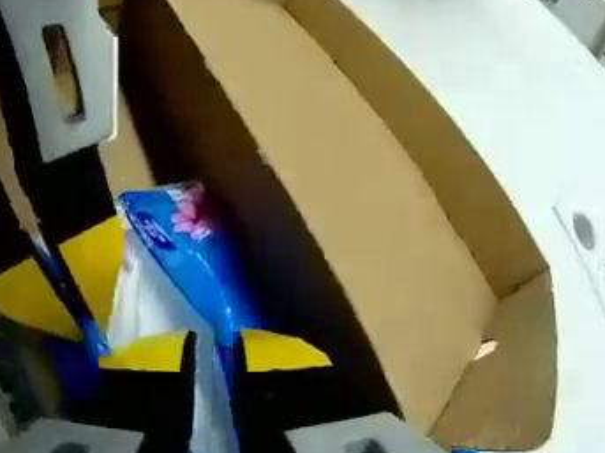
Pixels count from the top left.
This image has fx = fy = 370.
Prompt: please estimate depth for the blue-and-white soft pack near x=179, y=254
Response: 0.139 metres

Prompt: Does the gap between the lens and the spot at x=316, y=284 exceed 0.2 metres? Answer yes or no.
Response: no

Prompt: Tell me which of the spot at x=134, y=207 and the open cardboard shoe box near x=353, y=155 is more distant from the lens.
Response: the open cardboard shoe box near x=353, y=155

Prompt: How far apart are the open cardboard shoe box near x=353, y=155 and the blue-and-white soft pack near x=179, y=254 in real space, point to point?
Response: 0.093 metres

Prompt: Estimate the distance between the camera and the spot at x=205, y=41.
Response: 0.144 metres

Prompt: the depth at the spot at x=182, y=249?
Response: 0.141 metres

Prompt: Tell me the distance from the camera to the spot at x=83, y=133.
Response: 0.081 metres

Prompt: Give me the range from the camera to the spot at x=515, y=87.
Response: 0.367 metres

